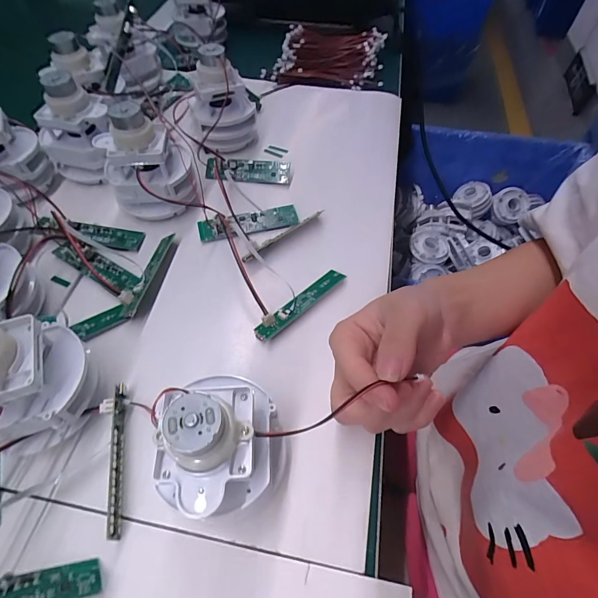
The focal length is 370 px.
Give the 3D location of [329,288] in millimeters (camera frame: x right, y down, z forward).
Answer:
(23, -8, 284)

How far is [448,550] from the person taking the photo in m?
0.32

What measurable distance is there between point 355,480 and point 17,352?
0.654 ft

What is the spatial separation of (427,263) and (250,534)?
20.46 inches

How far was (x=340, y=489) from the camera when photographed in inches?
8.43

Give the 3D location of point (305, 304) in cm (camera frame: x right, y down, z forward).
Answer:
(0.5, 0.4, 27.6)

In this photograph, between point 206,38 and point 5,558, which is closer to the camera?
point 5,558

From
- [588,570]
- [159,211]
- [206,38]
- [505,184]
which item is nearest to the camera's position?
[588,570]

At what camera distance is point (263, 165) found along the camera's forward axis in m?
0.36

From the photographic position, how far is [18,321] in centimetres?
20.4

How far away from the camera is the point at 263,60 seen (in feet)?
1.86

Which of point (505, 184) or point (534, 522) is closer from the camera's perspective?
point (534, 522)

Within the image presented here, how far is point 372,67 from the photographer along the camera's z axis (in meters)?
0.48

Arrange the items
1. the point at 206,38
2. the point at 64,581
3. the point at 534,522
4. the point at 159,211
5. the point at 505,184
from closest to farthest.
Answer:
the point at 64,581
the point at 534,522
the point at 159,211
the point at 206,38
the point at 505,184

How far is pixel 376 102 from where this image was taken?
1.509ft

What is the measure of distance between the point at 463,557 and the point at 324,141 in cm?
46.1

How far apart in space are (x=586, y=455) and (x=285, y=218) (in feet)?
0.86

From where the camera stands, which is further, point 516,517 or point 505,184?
point 505,184

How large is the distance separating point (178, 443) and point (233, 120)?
1.022ft

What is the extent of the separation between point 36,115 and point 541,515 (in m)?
0.48

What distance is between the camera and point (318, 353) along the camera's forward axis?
0.26 meters

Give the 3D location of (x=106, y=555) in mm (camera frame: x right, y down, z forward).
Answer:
(-101, 135, 193)

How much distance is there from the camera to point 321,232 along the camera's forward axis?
13.14 inches
